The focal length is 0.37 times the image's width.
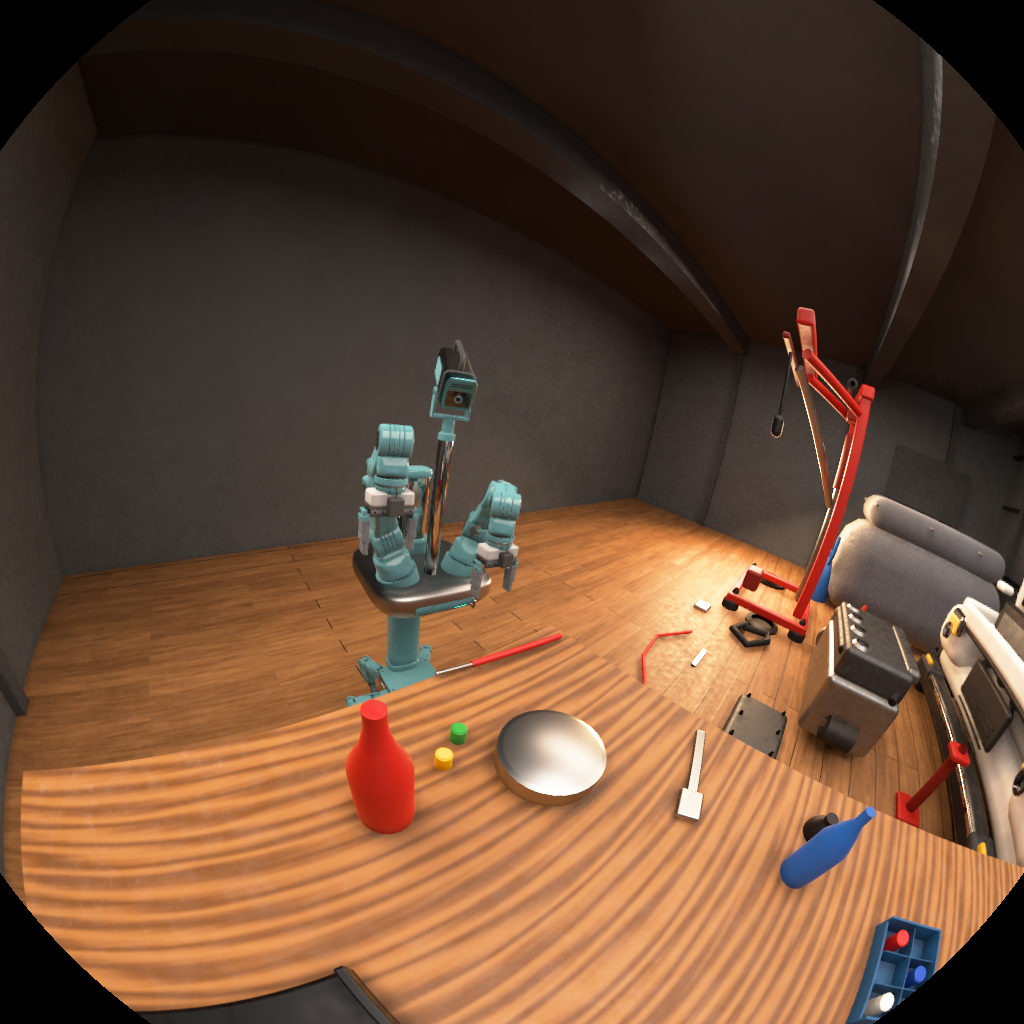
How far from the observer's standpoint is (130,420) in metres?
1.776

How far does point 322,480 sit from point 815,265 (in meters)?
5.182

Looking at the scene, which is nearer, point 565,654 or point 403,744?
point 403,744

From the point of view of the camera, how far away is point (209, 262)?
1778 mm

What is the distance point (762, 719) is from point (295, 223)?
16.537 ft

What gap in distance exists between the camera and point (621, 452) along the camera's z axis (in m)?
6.752

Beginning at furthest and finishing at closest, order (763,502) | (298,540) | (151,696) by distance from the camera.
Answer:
1. (763,502)
2. (298,540)
3. (151,696)

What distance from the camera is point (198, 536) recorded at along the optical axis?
2478 mm

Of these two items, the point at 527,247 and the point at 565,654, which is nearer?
the point at 565,654

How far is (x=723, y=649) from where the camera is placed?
107.97 inches

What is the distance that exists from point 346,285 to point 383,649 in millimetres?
2958

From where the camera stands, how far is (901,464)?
146.00 inches

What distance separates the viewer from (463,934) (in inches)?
13.28

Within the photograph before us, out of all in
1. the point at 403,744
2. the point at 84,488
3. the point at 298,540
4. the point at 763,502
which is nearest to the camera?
the point at 403,744

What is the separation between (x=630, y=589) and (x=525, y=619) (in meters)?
1.339

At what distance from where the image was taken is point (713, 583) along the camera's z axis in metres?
4.066

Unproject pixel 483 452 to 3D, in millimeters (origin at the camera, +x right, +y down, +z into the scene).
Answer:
(-341, -713, 4477)

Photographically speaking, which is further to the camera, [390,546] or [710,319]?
[710,319]

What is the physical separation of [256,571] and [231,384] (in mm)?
1549

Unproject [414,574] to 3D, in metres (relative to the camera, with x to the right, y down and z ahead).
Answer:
(-0.345, 0.221, 1.295)

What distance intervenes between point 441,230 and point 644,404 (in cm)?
506.4

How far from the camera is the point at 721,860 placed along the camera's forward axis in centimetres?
47.6

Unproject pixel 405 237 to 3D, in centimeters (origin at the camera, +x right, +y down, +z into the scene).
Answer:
(-100.5, -259.1, 281.2)
